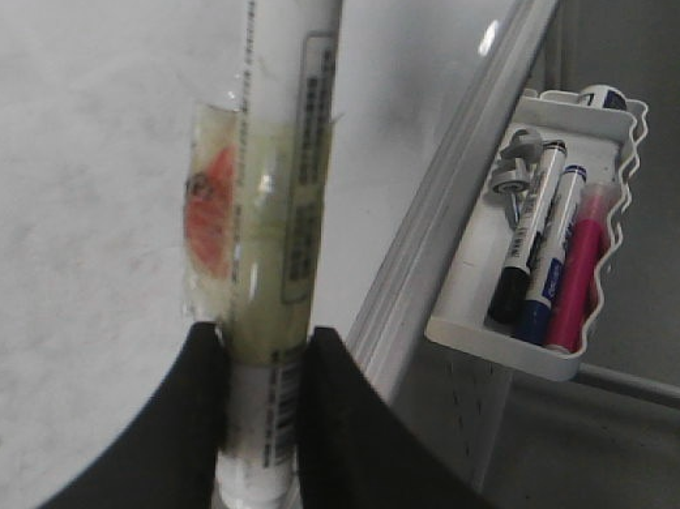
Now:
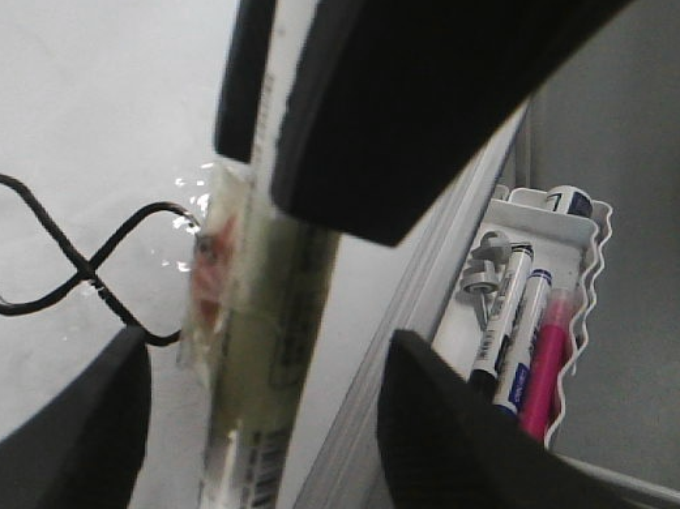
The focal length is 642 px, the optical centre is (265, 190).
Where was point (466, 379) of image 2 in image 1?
[497, 276]
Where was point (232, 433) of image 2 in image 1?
moved
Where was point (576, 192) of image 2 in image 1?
[609, 91]
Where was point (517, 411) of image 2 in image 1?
[551, 306]
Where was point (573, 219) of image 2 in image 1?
[609, 113]
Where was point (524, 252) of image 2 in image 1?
[556, 149]
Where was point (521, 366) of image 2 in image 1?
[555, 261]
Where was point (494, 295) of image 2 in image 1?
[525, 194]
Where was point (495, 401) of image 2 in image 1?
[527, 297]
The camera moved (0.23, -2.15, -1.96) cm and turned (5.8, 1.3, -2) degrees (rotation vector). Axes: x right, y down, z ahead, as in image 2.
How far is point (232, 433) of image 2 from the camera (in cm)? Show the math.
Same point in image 1: it moved, so can't triangulate
Estimated depth ≈ 10.6 cm
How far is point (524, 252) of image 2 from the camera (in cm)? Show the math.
Same point in image 1: (556, 149)
Lens distortion: small
Without the rotation = (556, 149) rotated by (-5.8, -1.3, 2) degrees = (539, 224)
Shift in y = 224 - 252 = -28 px
Pixels from centre = 224 - 190 = 34 px
Depth = (focal length * move down - pixels from centre * move ahead) / shift = (642 * (-2.15) - 34 * (-1.96)) / (-28) = (-1380.3 - (-66.64)) / (-28) = -1313.66 / (-28) = 46.9 cm
